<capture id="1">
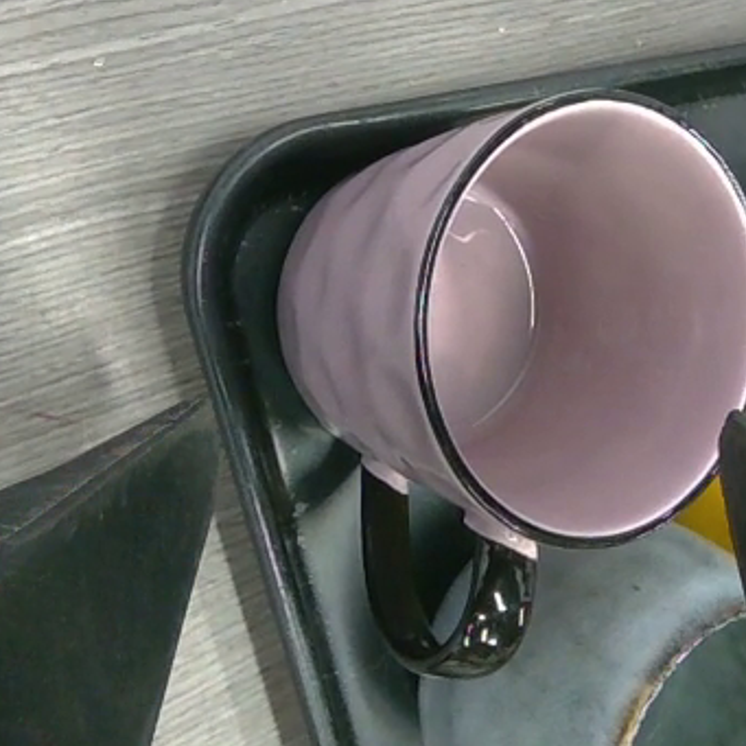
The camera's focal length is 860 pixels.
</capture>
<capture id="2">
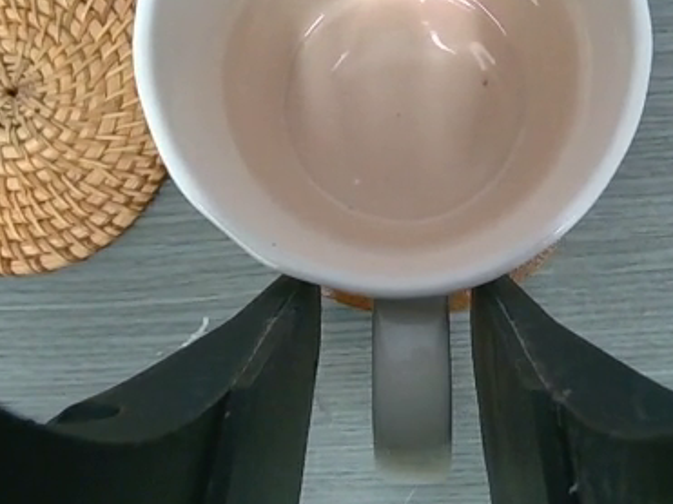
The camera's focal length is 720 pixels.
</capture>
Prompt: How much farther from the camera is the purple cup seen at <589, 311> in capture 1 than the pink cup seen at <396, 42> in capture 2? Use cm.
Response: 7.3 cm

